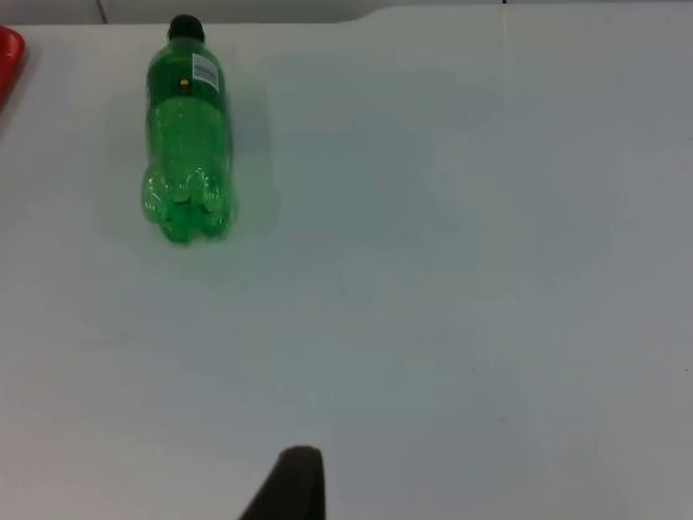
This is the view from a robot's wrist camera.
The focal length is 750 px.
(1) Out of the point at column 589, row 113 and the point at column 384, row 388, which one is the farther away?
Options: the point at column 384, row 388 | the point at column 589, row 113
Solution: the point at column 589, row 113
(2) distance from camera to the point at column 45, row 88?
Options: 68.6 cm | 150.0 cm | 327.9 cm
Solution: 68.6 cm
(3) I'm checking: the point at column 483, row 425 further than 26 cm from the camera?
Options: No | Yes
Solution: Yes
